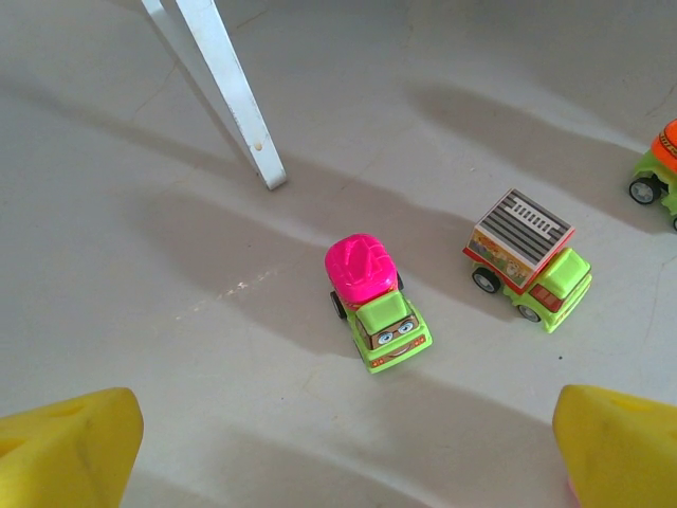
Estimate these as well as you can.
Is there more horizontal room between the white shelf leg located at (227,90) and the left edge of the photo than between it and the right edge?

no

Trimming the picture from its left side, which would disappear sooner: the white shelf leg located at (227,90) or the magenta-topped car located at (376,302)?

the white shelf leg

